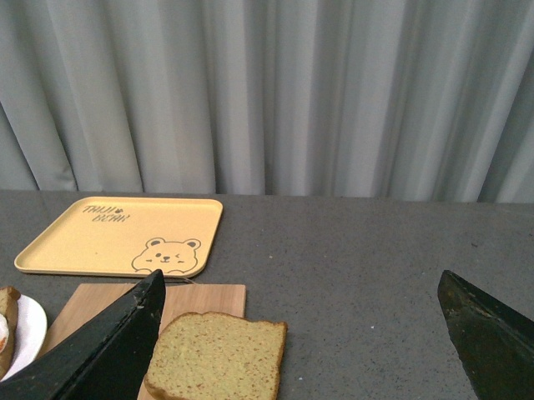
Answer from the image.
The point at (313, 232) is 0.0 inches above the table.
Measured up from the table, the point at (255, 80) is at 9.5 inches.
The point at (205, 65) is 10.5 inches above the table.
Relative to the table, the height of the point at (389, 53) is 11.5 inches.
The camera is 13.7 inches above the table.
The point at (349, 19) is 13.5 inches above the table.
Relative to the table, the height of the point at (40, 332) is 1.1 inches.
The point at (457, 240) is 0.0 inches above the table.
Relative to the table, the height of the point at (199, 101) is 8.1 inches.
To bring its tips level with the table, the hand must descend 10.9 inches.
